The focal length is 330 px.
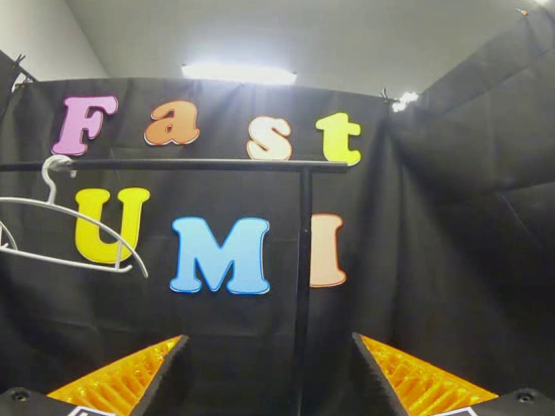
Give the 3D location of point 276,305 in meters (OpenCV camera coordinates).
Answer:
(-0.003, 0.382, 1.061)

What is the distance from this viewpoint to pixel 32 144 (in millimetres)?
1062

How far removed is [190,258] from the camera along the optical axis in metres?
1.063

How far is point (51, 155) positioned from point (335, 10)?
2.273 m

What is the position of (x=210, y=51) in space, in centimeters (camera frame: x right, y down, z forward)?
(-62.6, -164.7, 262.3)

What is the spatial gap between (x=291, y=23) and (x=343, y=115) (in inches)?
60.92

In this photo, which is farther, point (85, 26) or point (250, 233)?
point (85, 26)

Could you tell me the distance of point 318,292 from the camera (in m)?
1.113

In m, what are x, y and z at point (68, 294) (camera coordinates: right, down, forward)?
(-0.724, 0.345, 0.913)

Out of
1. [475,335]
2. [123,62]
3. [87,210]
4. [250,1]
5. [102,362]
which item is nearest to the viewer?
[475,335]

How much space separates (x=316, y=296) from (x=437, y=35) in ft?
8.511

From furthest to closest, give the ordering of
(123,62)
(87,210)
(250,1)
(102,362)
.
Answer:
(123,62), (250,1), (87,210), (102,362)

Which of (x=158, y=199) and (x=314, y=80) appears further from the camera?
(x=314, y=80)

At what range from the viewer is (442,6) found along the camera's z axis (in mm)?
1791

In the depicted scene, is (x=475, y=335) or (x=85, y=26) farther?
(x=85, y=26)

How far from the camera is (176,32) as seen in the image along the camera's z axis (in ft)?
7.602

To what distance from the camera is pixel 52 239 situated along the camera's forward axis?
0.975m

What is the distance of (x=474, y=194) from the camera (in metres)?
0.716

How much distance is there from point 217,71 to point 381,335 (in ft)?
9.220

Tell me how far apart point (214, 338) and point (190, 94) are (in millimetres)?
1100

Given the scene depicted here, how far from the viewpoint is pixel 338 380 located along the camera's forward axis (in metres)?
1.064

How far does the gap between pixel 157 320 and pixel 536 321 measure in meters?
1.080

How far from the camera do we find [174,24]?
221.3 centimetres
